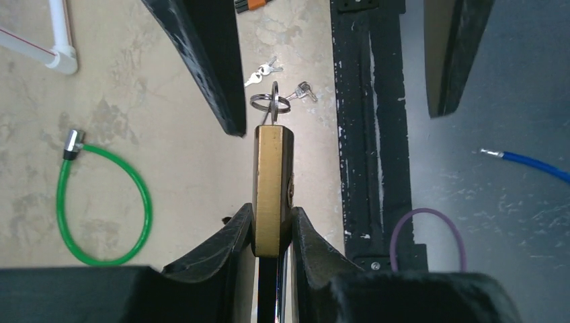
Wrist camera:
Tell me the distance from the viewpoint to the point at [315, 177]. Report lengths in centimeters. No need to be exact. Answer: It's about 49 centimeters away.
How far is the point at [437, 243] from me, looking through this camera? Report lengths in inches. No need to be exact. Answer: Somewhere near 18 inches.
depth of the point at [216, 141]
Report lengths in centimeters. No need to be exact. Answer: Its depth is about 51 centimeters.
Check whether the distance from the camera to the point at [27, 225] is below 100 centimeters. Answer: Yep.
